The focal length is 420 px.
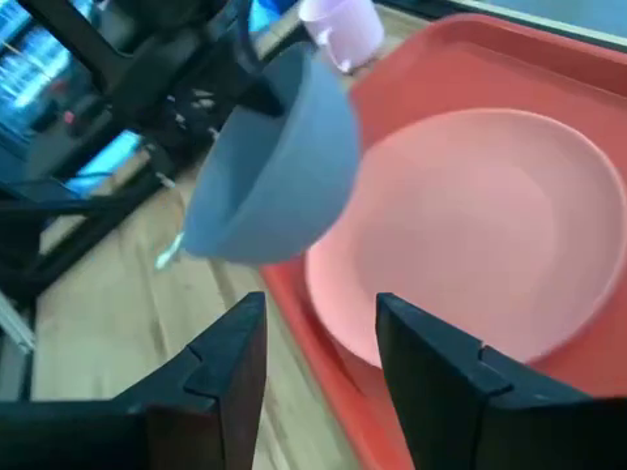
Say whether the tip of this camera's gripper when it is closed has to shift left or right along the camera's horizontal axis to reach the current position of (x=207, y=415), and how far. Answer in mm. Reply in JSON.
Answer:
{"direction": "left", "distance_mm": 17}

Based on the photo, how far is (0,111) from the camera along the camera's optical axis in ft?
9.121

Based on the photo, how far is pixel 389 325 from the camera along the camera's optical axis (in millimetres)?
94

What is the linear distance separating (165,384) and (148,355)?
470mm

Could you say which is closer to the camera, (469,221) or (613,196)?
(613,196)

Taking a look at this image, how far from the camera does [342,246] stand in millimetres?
414

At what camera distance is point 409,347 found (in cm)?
8.4

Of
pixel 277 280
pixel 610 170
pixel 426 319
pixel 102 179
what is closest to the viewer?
pixel 426 319

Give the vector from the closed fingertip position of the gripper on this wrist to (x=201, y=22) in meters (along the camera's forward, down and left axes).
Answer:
(0.160, -0.156, 0.076)

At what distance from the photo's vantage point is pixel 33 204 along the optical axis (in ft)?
2.019

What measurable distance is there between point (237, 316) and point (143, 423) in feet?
0.177

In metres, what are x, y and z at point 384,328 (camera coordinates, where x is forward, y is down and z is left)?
(0.098, 0.021, -0.016)

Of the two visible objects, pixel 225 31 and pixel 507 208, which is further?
pixel 507 208

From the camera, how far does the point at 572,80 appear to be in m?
0.390

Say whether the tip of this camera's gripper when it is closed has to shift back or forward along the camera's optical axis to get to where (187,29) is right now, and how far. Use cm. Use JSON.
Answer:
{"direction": "forward", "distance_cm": 14.2}

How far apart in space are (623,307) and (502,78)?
0.828ft

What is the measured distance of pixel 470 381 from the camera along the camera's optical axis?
64mm

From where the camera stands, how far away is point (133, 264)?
59.9 centimetres

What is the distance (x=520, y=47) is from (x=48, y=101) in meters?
0.964

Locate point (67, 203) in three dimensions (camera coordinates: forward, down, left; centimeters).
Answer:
(63.4, -5.0, 38.4)

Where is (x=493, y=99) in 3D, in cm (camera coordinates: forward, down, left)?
(42.4, -13.2, -17.4)

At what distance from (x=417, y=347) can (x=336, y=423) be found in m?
0.283

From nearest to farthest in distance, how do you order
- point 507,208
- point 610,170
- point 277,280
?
point 610,170, point 507,208, point 277,280

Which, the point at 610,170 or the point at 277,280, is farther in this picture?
the point at 277,280

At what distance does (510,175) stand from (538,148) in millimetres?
30

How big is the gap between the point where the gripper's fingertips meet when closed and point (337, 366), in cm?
25.5

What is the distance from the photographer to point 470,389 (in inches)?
2.48
